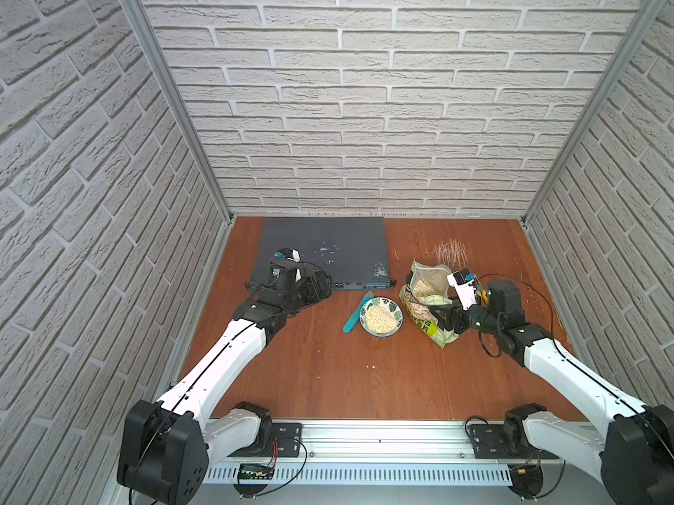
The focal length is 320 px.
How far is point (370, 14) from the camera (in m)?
0.76
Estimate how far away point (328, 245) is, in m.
1.09
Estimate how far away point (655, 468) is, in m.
0.42
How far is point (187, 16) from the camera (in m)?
0.77
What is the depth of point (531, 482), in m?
0.71
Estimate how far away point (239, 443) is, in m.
0.59
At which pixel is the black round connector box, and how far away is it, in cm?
(527, 480), 71.3 cm
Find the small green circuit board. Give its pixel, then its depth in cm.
(246, 471), 73.6 cm
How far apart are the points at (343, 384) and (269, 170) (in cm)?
74.7
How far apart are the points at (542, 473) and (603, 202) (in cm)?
71.2
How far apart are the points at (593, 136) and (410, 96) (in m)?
0.55
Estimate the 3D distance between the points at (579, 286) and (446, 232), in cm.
45.2
